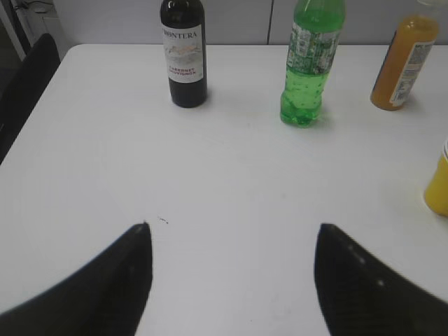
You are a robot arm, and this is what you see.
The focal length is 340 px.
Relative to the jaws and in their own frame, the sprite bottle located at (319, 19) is 104 mm to the right, 83 mm up and 333 mm forward.
